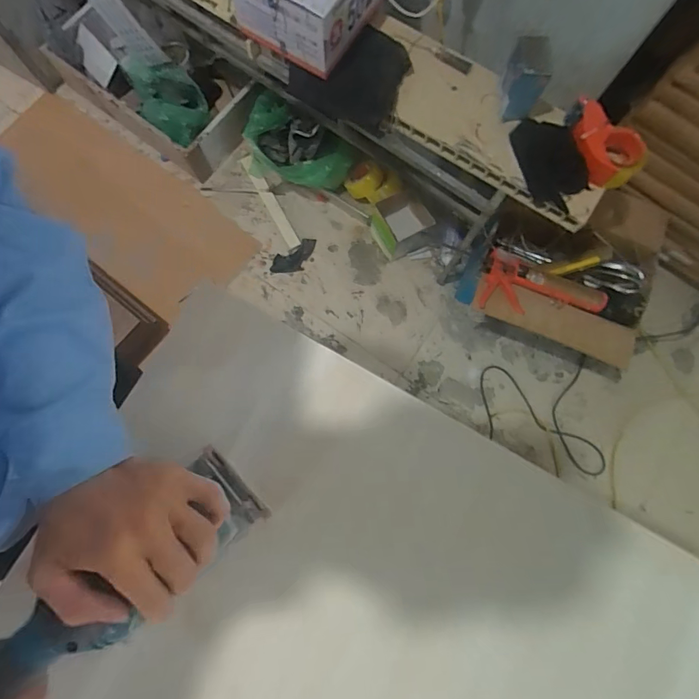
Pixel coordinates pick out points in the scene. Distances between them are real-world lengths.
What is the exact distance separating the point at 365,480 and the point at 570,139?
0.772 metres

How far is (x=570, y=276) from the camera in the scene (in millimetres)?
1087

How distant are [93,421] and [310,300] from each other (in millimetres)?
1036

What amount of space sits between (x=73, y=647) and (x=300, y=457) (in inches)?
9.18

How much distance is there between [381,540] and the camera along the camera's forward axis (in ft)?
1.461

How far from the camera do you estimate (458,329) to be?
1.289 meters

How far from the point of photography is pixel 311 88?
909 mm

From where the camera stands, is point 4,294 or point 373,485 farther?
point 373,485

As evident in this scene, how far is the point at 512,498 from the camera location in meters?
0.435

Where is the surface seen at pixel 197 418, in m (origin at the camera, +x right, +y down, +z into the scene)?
(-0.167, 0.076, 0.456)

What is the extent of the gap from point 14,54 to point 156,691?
1.702 meters

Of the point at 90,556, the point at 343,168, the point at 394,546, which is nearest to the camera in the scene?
the point at 90,556

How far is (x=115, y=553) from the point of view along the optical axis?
10.61 inches

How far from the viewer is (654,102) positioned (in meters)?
0.862

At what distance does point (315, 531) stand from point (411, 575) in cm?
11.2

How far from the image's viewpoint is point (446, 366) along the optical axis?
1.276m

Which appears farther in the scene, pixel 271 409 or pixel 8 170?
pixel 271 409

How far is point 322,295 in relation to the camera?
1.325 meters

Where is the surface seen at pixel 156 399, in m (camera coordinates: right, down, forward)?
(-0.213, 0.056, 0.458)

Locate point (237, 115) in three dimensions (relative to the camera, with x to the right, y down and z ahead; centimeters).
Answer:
(-34.8, -72.8, 129.1)

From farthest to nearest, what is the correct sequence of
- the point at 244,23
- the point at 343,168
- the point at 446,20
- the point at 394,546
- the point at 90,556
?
the point at 343,168, the point at 446,20, the point at 244,23, the point at 394,546, the point at 90,556

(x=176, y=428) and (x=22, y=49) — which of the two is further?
(x=22, y=49)

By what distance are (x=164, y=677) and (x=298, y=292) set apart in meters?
1.042
